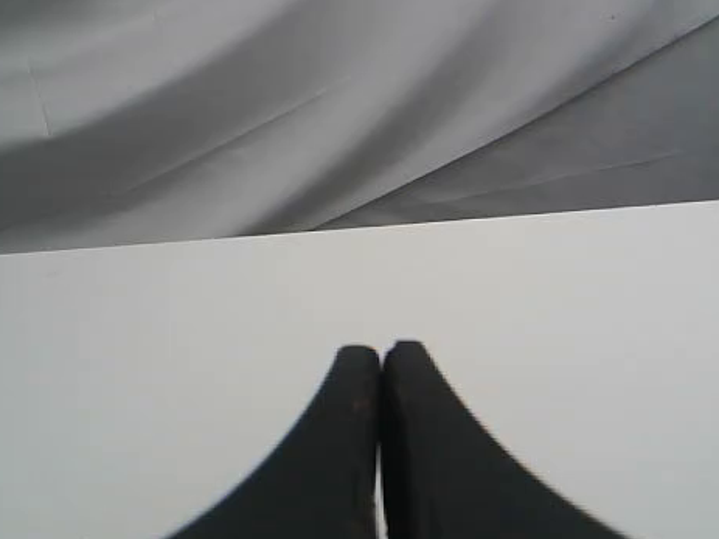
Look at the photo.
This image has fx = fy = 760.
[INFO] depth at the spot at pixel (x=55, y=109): 110 cm
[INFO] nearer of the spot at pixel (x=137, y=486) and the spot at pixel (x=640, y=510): the spot at pixel (x=640, y=510)
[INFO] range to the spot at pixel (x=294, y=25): 106 cm
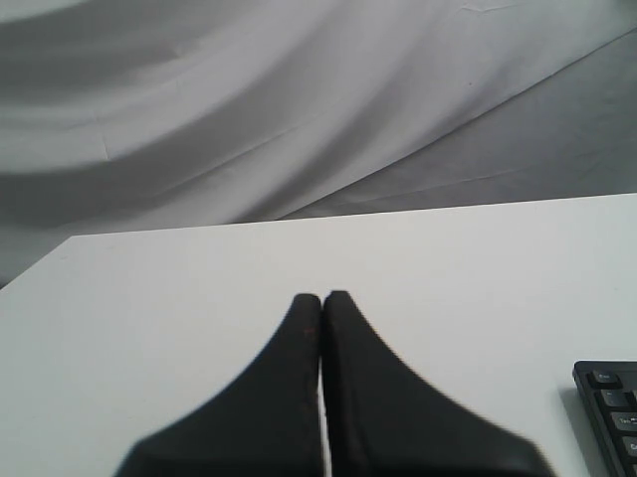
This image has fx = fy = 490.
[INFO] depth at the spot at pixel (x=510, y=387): 34 cm
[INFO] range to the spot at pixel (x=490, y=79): 106 cm
